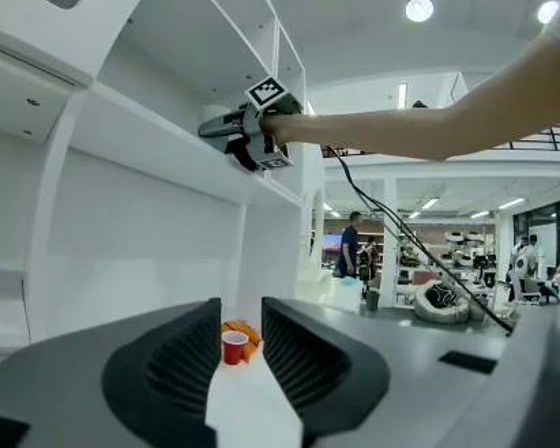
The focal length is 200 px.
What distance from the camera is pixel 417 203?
5177mm

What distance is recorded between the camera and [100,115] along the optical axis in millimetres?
167

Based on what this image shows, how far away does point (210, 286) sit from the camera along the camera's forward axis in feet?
2.235

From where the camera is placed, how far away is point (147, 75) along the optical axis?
0.371m

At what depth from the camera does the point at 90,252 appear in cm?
31.7

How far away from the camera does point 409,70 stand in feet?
12.413

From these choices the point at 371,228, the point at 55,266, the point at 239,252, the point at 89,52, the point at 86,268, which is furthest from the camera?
the point at 371,228

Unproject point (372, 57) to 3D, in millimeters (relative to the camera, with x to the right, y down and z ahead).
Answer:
(2331, -3718, 3798)

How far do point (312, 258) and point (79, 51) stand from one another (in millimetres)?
1911

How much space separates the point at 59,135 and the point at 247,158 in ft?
1.085

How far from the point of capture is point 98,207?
32.6 centimetres

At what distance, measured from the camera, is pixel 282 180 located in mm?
769

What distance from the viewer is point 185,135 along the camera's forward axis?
25.1cm

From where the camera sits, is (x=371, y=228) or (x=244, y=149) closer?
(x=244, y=149)

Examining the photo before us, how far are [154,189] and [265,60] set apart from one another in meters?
0.509

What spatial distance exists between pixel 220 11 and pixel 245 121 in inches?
10.36

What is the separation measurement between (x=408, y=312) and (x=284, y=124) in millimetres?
4414

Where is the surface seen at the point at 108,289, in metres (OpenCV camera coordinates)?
(-0.370, 0.160, 0.356)

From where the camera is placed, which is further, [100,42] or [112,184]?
[112,184]

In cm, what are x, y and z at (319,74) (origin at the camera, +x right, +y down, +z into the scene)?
(110.5, -360.4, 430.2)

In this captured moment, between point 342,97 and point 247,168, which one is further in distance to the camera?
point 342,97

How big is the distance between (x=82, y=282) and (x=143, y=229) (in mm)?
187

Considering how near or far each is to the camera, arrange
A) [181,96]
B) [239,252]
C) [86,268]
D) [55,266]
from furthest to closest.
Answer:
[239,252]
[181,96]
[86,268]
[55,266]
